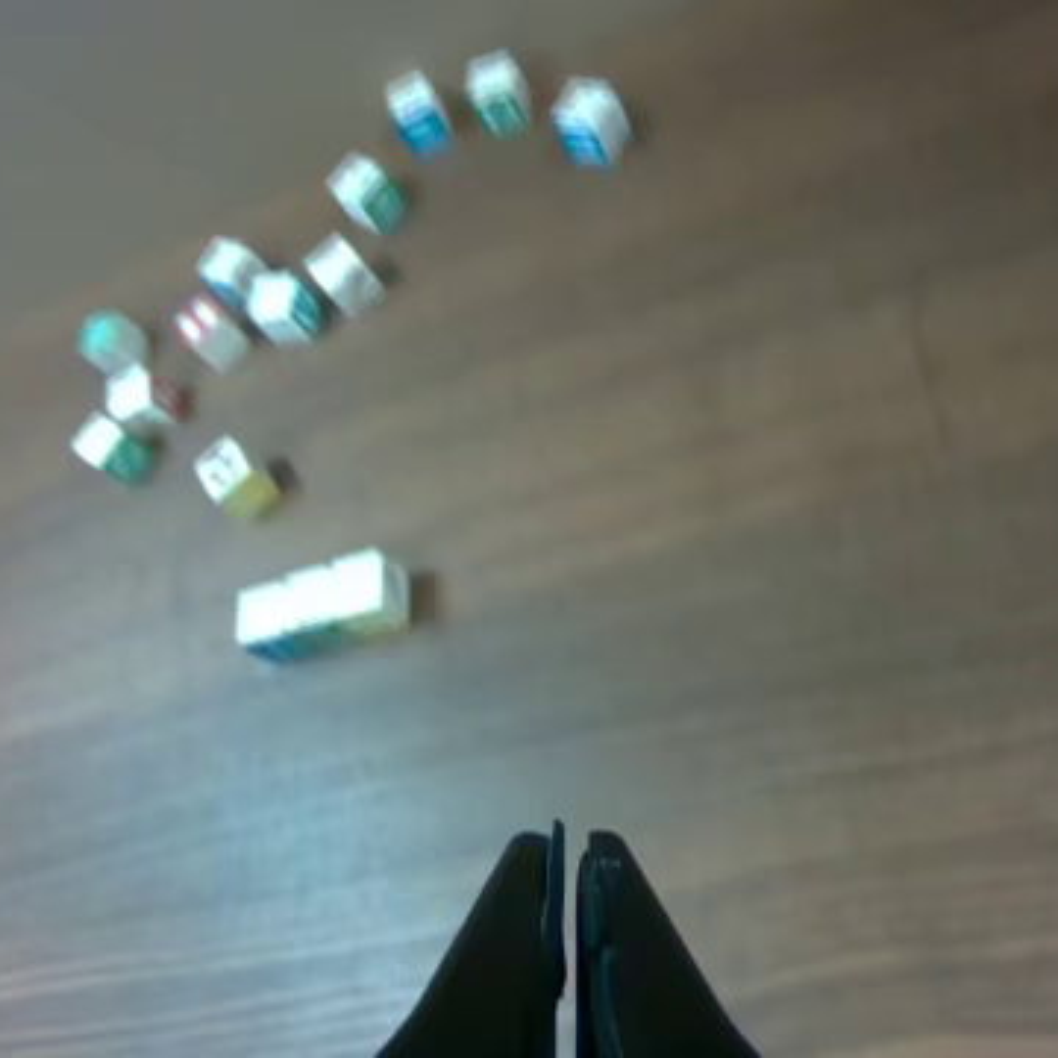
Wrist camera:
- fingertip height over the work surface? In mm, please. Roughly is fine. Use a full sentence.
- The tool tip's height over the work surface is 314 mm.
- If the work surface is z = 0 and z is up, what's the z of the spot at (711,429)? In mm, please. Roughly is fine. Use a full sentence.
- Relative to the work surface, the height of the spot at (711,429) is 0 mm.
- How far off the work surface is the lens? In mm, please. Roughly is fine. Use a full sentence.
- The camera is 407 mm above the work surface.
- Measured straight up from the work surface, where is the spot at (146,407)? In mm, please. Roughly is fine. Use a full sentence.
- Measured up from the work surface, the spot at (146,407) is at 24 mm.
